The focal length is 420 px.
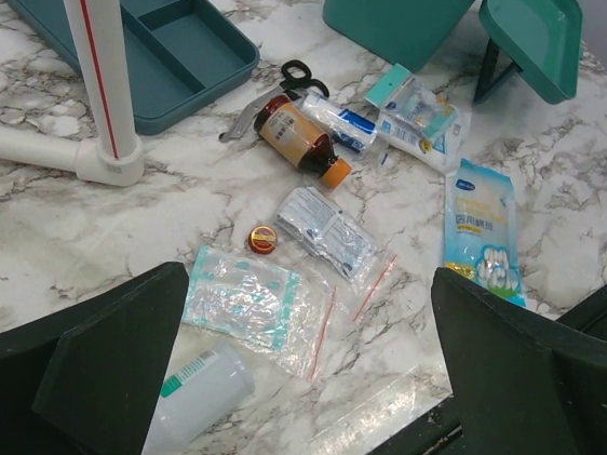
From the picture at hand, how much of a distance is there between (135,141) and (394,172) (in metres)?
0.268

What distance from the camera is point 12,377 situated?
0.230 ft

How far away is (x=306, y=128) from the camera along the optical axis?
0.396 meters

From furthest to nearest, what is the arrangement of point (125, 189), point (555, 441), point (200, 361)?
point (125, 189)
point (200, 361)
point (555, 441)

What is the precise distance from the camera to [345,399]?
35.2 centimetres

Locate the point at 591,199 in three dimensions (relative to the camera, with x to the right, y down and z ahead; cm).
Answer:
(38.8, -3.8, 54.8)

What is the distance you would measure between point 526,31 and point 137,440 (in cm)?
58.9

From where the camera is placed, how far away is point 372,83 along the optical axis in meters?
0.510

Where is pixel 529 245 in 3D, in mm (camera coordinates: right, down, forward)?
(265, 21, 481)

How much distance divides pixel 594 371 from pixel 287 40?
0.505 meters

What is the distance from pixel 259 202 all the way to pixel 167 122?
0.111 meters

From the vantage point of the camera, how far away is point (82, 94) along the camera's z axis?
394 millimetres

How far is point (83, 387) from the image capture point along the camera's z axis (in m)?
0.090

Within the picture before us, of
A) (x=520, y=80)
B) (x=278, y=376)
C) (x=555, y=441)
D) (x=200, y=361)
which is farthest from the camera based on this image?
(x=520, y=80)

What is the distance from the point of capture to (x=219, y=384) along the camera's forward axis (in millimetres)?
292

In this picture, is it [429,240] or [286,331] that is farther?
[429,240]

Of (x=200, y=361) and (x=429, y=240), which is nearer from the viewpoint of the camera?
(x=200, y=361)

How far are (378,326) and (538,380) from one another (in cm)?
32.1

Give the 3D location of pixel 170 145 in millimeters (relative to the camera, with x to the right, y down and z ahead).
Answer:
(-124, -77, 399)

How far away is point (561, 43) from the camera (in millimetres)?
548

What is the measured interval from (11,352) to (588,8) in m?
0.942

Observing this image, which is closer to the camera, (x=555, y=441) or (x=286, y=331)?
(x=555, y=441)

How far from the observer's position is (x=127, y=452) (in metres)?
0.110
